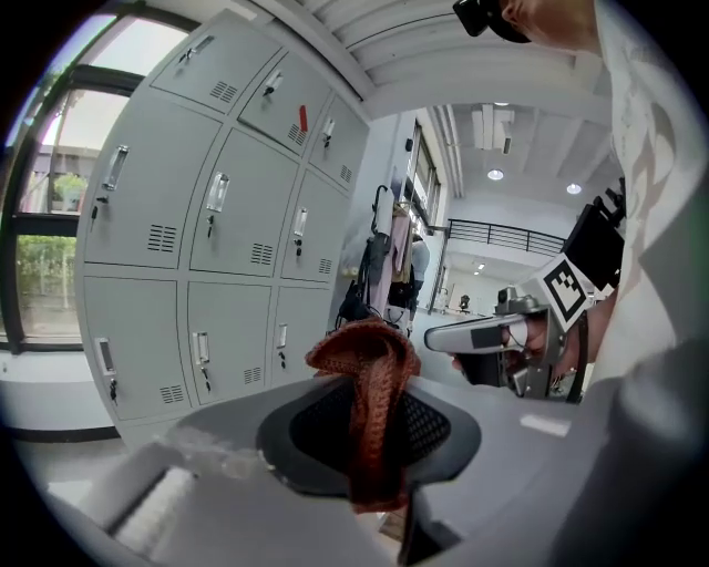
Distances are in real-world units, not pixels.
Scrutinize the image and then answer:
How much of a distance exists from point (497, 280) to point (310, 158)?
261.59 inches

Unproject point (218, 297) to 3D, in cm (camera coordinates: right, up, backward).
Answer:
(-41.5, -2.9, -41.4)

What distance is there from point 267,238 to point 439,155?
530.4 centimetres

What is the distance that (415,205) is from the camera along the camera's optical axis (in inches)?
131.68

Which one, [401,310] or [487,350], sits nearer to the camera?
[487,350]

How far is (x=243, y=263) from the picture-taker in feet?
1.498

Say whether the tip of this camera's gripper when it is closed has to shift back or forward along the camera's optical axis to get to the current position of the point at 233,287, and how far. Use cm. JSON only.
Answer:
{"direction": "forward", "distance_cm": 33.6}

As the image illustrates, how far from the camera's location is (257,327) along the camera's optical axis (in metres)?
0.535

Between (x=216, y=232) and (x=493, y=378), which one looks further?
(x=216, y=232)

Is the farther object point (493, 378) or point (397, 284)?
point (397, 284)

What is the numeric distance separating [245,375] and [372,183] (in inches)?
70.41

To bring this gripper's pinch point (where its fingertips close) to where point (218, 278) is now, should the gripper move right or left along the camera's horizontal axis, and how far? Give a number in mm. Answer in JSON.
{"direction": "left", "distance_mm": 414}

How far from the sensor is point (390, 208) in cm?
136.0

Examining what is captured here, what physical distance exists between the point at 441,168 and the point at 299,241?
5.581 m

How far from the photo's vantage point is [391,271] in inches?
57.20

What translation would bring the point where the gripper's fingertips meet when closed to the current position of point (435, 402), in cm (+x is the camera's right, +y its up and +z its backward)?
(2.5, 0.4, 5.1)

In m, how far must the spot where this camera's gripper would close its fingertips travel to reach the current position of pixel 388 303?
2.019

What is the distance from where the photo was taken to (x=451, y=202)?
5.126 m

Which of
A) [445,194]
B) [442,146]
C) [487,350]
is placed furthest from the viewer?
[445,194]

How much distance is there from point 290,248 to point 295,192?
0.209 m

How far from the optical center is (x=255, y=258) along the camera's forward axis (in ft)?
1.593

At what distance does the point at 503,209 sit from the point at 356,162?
20.166ft

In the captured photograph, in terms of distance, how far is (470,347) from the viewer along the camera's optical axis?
0.142 metres

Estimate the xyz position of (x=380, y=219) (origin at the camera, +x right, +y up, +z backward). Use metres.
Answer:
(0.186, 0.563, -1.323)

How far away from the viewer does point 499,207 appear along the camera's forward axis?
4.221 metres

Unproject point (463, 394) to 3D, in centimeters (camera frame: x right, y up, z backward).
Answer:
(4.8, -4.9, -6.1)

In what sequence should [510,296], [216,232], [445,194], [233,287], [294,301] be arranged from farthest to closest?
1. [445,194]
2. [294,301]
3. [233,287]
4. [216,232]
5. [510,296]
